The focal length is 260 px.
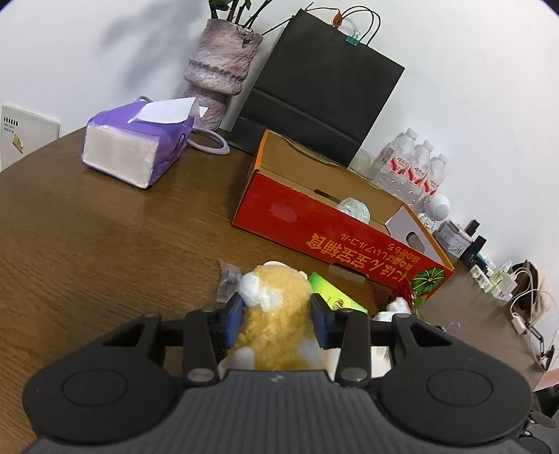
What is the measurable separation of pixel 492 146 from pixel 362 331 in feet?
2.92

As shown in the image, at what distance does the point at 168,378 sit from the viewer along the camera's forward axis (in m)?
0.06

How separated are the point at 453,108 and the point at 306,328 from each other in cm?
75.4

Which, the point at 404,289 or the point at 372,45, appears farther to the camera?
the point at 372,45

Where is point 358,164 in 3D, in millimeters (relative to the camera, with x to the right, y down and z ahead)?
(207, -179, 632)

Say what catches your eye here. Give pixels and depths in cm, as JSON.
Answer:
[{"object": "plush toy", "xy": [276, 314], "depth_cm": 12.5}]

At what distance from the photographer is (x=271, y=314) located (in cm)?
12.5

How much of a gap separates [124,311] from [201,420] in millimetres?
148

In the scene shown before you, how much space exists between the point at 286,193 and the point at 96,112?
69.2 centimetres

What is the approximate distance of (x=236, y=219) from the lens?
0.29 metres

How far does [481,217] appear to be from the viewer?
0.73m

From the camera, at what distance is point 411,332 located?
0.08 metres

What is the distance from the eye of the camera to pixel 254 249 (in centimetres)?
28.1

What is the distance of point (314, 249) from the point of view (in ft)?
1.01

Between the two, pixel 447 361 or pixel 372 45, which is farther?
pixel 372 45

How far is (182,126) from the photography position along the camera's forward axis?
0.961 feet

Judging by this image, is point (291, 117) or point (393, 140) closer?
point (291, 117)

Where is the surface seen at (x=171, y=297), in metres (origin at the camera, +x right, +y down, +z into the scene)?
(-0.082, 0.049, 0.186)
